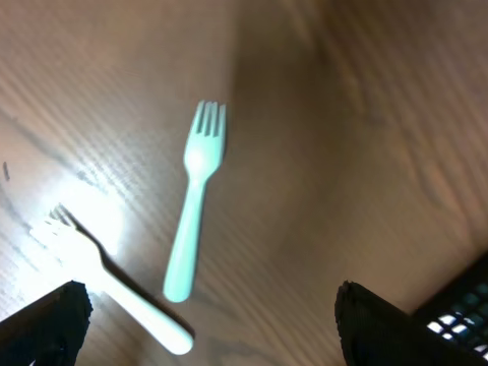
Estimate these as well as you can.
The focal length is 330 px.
Robot, how far forward along the gripper's pointing direction is the fork seen at (204,143) from your fingertips?
6.0 inches.

From the jaws, how far left or right is the fork seen at (204,143)?
0.1 inches to the left.

